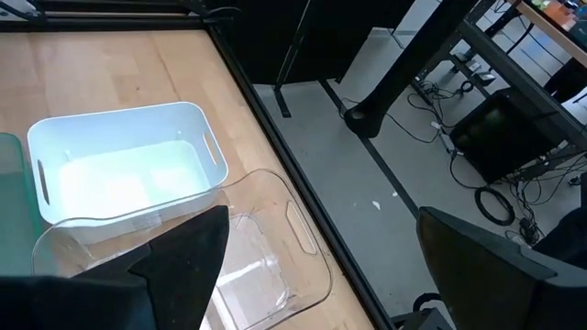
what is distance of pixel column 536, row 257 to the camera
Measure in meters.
0.067 meters.
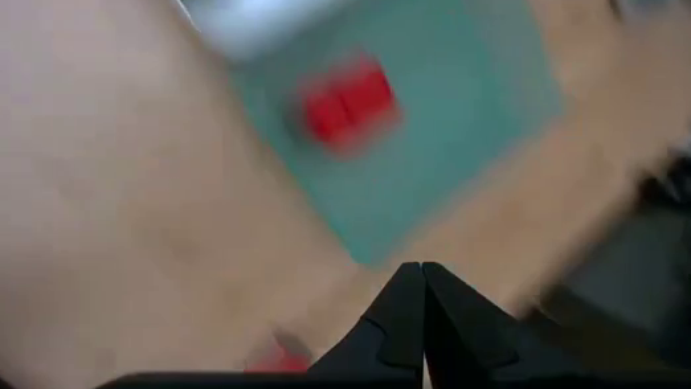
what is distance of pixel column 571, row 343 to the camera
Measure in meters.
0.471 meters.
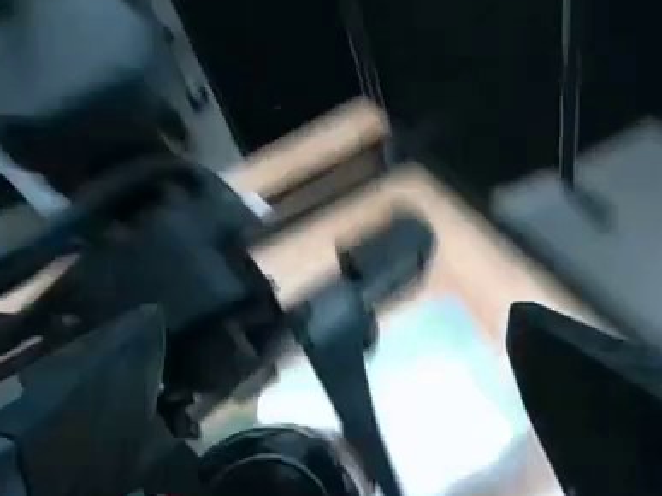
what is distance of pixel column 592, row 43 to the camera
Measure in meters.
1.558 meters.
